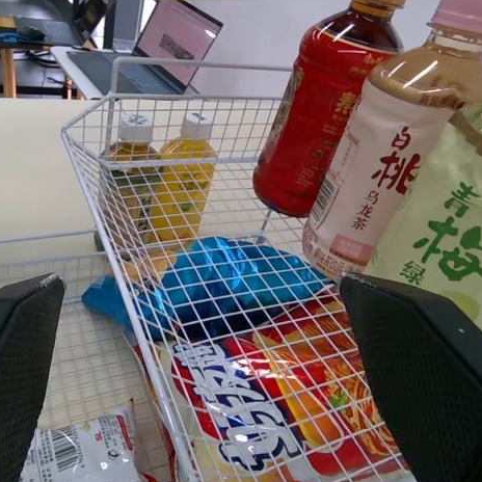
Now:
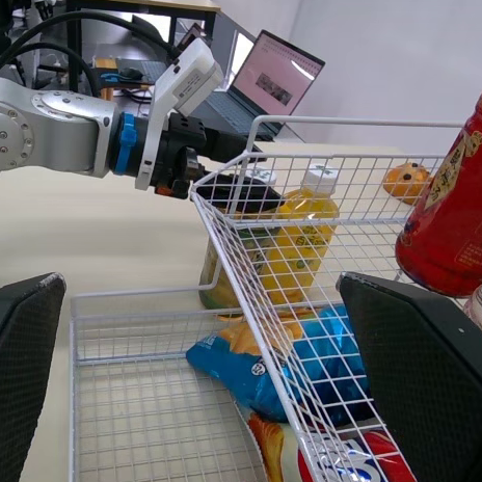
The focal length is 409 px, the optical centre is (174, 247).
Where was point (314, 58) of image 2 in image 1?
[212, 19]
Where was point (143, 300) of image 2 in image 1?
[40, 252]
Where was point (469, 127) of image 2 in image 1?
[295, 65]
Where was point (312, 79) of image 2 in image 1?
[212, 39]
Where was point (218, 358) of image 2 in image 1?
[108, 297]
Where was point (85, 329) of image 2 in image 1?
out of view
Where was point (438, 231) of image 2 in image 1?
[280, 159]
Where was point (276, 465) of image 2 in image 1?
hidden
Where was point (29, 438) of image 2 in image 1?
on the gripper
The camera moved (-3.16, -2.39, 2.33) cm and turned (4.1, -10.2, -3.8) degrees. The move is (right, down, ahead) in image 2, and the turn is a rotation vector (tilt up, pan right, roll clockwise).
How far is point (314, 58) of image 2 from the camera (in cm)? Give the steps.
Same point in image 1: (212, 19)
Lens distortion: small
Corrected for the turn = (212, 19) rotated by (-4.1, 10.2, 3.8) degrees = (299, 54)
Disparity in x = 299 - 314 = -15 px
Pixels from centre = 299 - 174 = 125 px
Depth = (focal length · move right - pixels from centre · move ahead) / disparity = (409 · (-3.16) - 125 · 2.33) / (-15) = (-1292.44 - 291.25) / (-15) = -1583.69 / (-15) = 105.6 cm
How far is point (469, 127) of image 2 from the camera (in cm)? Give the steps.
Same point in image 1: (295, 65)
Lens distortion: small
Corrected for the turn = (295, 65) rotated by (-4.1, 10.2, 3.8) degrees = (386, 98)
Disparity in x = 386 - 469 = -83 px
Pixels from centre = 386 - 174 = 212 px
Depth = (focal length · move right - pixels from centre · move ahead) / disparity = (409 · (-3.16) - 212 · 2.33) / (-83) = (-1292.44 - 493.96) / (-83) = -1786.4 / (-83) = 21.5 cm
